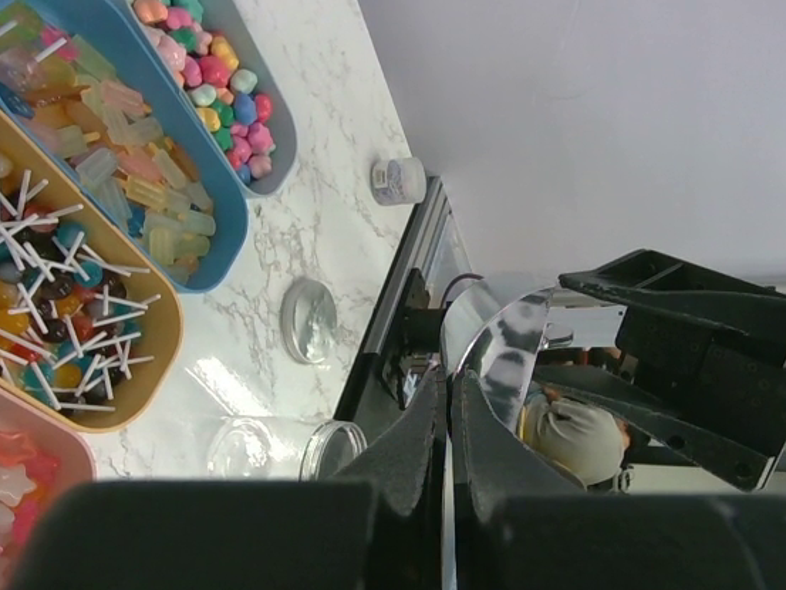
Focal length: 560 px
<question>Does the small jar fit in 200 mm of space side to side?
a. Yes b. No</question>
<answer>a. Yes</answer>
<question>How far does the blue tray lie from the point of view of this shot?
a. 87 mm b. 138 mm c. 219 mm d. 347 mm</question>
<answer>d. 347 mm</answer>
